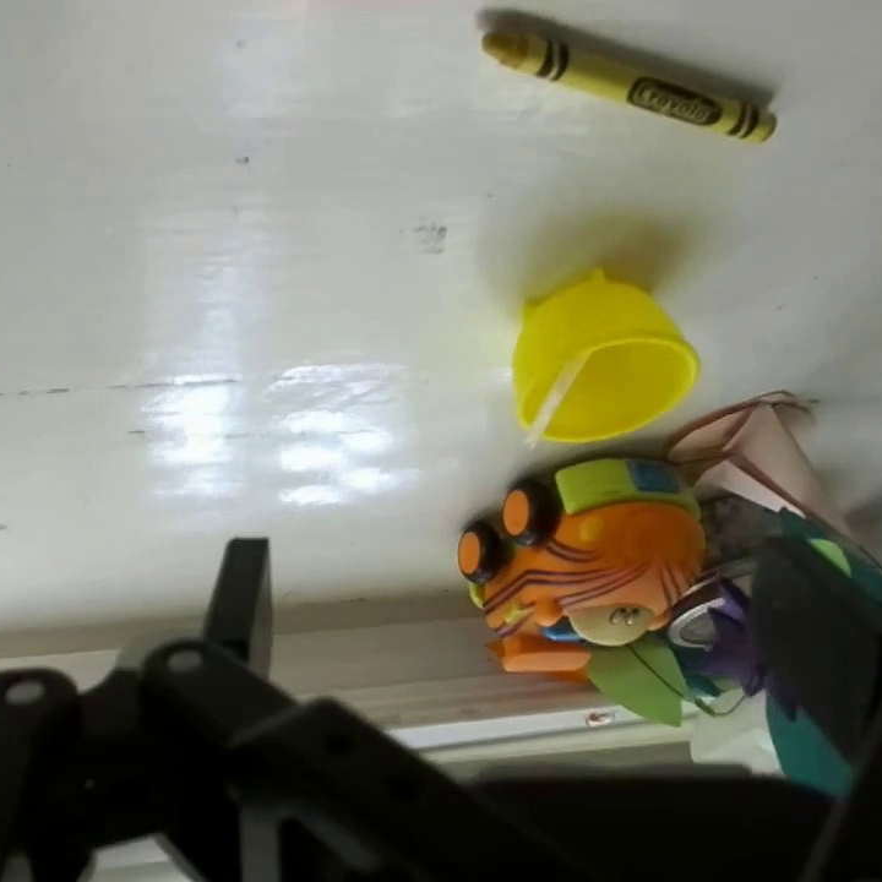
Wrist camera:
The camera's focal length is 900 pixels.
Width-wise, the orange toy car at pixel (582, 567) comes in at 114mm.
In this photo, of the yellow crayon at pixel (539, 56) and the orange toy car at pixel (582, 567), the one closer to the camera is the yellow crayon.
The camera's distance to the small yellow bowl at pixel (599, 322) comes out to 270mm.
